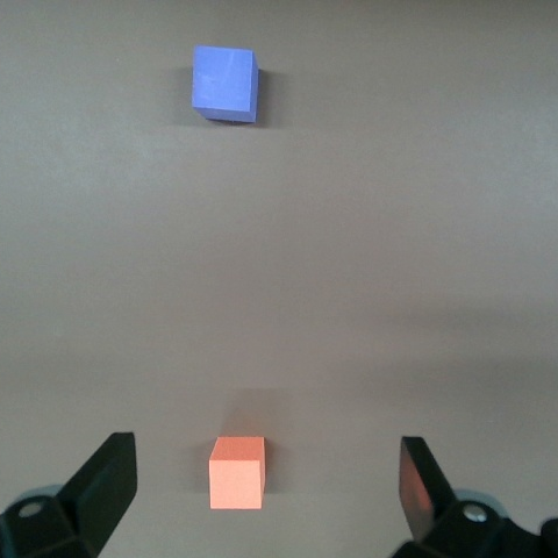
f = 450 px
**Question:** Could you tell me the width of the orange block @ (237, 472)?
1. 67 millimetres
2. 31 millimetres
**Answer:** 1.

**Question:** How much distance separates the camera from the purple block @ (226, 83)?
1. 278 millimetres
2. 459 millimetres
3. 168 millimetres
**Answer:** 2.

